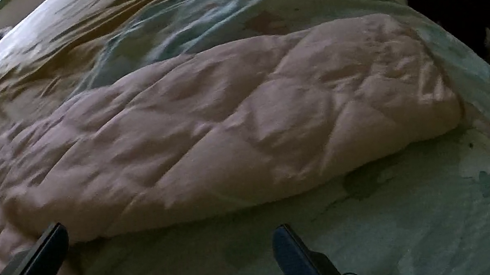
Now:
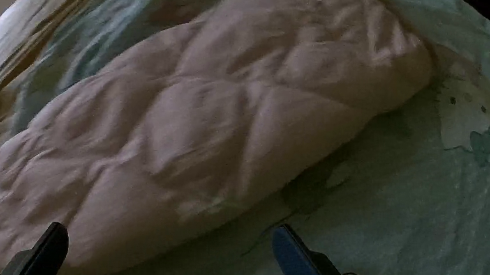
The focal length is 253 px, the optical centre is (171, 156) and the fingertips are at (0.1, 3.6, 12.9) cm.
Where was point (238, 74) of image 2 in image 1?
[328, 84]
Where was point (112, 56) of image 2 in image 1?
[211, 44]
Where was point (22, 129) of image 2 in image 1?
[107, 84]
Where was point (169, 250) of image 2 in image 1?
[261, 204]
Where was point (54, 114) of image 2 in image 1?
[154, 76]
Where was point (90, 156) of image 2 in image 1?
[193, 117]
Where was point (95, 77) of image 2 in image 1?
[197, 56]
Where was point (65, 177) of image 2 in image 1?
[168, 127]
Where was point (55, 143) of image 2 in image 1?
[156, 100]
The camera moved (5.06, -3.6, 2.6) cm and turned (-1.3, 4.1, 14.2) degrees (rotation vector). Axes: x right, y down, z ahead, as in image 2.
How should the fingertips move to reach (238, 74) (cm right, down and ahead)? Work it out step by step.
Match in image 1: (328, 84)
Lens distortion: too large to triangulate
Estimated depth ≈ 14.1 cm
Right of the camera ≈ 4.0 cm
Down from the camera ≈ -4.8 cm
From the fingertips = (right, down, depth) − fingertips = (4.0, -4.8, 14.1) − (0.1, 3.6, 12.9) = (3.9, -8.4, 1.2) cm
Between the fingers? no
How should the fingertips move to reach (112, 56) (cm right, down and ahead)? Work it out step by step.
Match in image 1: (211, 44)
Lens distortion: too large to triangulate
Estimated depth ≈ 24.4 cm
Right of the camera ≈ -6.2 cm
Down from the camera ≈ -10.4 cm
From the fingertips = (right, down, depth) − fingertips = (-6.2, -10.4, 24.4) − (0.1, 3.6, 12.9) = (-6.3, -14.0, 11.5) cm
Between the fingers? no
